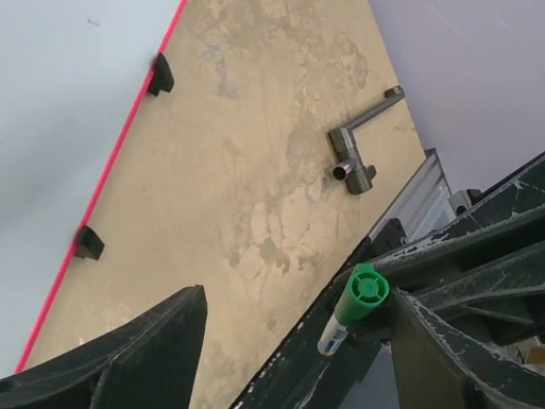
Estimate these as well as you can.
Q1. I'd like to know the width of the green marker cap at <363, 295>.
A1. 1.2 cm

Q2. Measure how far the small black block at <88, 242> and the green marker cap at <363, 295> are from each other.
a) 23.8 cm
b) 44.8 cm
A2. a) 23.8 cm

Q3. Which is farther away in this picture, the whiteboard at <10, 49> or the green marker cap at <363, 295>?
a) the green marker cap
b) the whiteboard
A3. b) the whiteboard

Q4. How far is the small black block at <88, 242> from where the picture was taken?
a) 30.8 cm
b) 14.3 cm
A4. a) 30.8 cm

